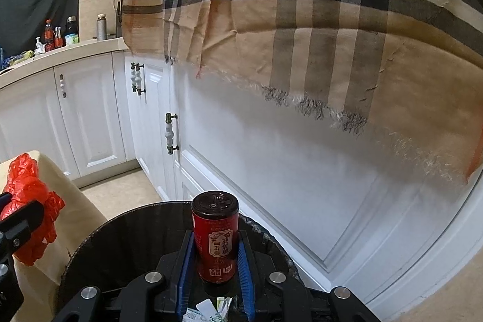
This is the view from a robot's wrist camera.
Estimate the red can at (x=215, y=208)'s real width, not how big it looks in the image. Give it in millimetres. around 22 mm
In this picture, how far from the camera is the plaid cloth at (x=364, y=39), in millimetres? around 101 mm
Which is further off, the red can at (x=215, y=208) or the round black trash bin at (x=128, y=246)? the round black trash bin
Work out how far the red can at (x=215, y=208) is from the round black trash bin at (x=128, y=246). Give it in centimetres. around 23.8 cm
